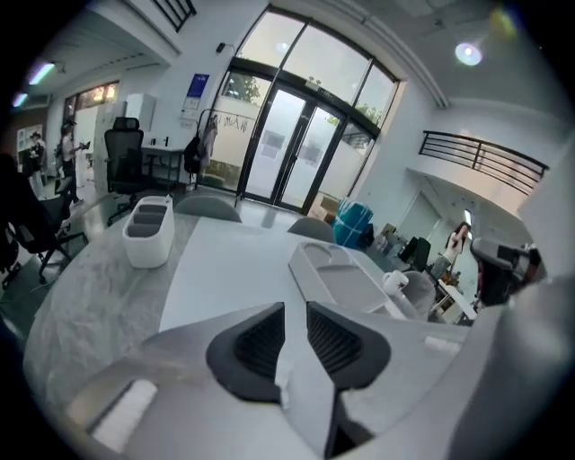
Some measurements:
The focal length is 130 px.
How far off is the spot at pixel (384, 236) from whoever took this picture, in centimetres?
That's 336.9 centimetres.
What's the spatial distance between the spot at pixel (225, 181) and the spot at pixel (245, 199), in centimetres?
Just about 53.4 centimetres.
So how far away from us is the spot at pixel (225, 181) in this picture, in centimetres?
245.8 centimetres, roughly.
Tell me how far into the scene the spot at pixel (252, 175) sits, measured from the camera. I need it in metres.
It's 2.542 metres away.
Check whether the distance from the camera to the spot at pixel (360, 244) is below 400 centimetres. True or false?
true
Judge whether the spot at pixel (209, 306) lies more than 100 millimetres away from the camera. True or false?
true
